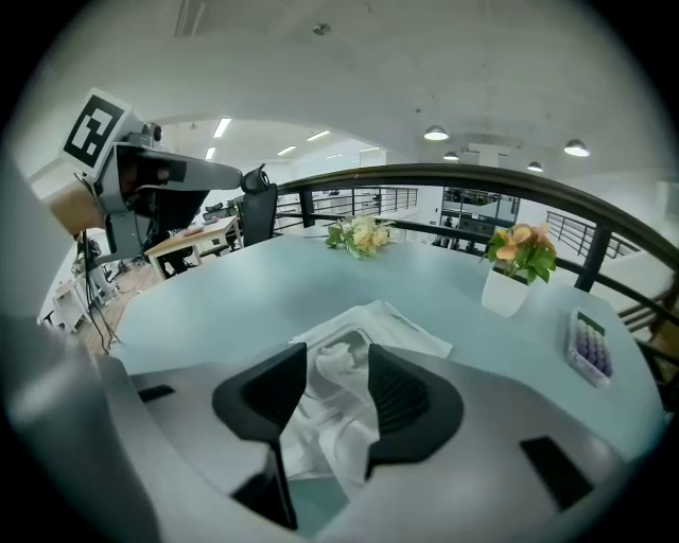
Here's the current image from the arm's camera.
The actual distance between the pack located at (x=406, y=327) and the pale blue table located at (x=234, y=298) is close to 29 cm.
Between point (x=407, y=145) and the pack located at (x=406, y=327), the one that comes first in depth is the pack located at (x=406, y=327).
The distance between the camera and point (x=358, y=347) comes out to 12 cm.
The straight-line distance between point (x=358, y=347) and point (x=293, y=318) is 13 cm.
The photo places the pale blue table located at (x=234, y=298) at a depth of 26 cm.
